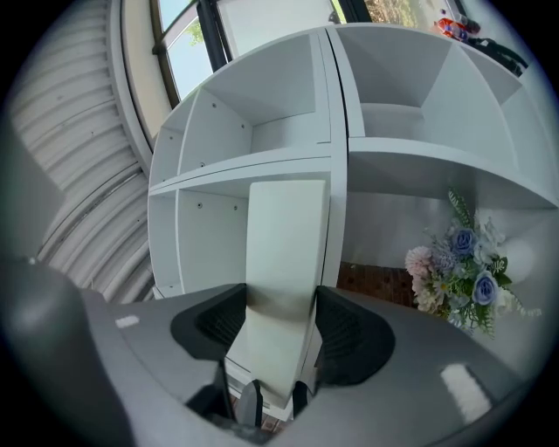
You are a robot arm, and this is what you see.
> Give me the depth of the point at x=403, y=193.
230 mm
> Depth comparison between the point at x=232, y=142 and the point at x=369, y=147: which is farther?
the point at x=232, y=142
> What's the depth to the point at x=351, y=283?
691 mm
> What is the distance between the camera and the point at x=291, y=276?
85 mm
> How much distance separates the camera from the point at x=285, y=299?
86 mm
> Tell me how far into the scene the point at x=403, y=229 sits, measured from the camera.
567 mm
